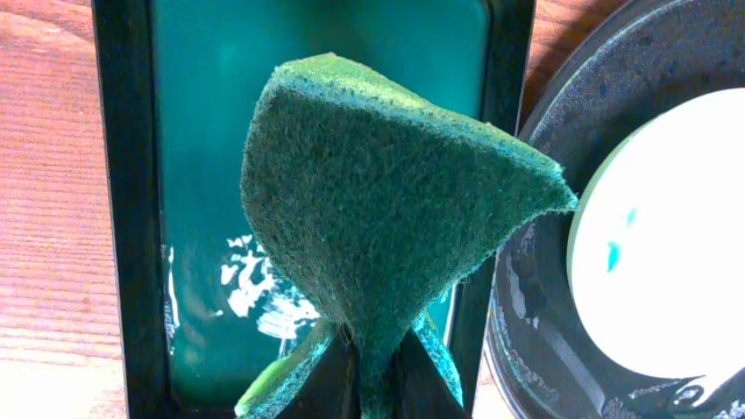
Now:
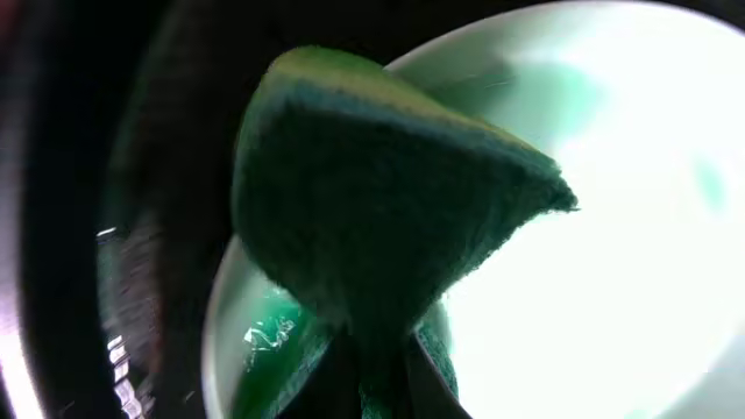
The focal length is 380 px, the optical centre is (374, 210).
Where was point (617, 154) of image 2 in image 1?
[724, 153]
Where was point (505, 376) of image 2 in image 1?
[663, 260]
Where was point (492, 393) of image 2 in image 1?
[655, 270]
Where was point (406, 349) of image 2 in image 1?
on the gripper
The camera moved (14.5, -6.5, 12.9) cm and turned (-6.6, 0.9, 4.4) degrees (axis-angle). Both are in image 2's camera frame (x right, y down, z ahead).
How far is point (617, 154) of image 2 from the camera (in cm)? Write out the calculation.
Match in image 1: (724, 153)
Lens distortion: small
With the camera's turn undone = (724, 153) rotated by (6.6, -0.9, -4.4) degrees = (716, 81)
Shift in x = 716 - 617 = 99 px
Pixels from centre = 716 - 374 = 342 px
Depth = (focal length × move right - pixels from centre × move ahead) / shift = (380 × 14.5 - 342 × 12.9) / 99 = (5510 - 4411.8) / 99 = 1098.2 / 99 = 11.1 cm
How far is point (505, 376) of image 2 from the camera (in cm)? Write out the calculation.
Match in image 1: (663, 260)
Lens distortion: small
With the camera's turn undone = (663, 260) rotated by (6.6, -0.9, -4.4) degrees = (654, 194)
Shift in y = 194 - 376 = -182 px
Pixels from centre = 194 - 210 = -16 px
Depth = (focal length × move down - pixels from centre × move ahead) / shift = (380 × (-6.5) - (-16) × 12.9) / (-182) = (-2470 - (-206.4)) / (-182) = -2263.6 / (-182) = 12.4 cm
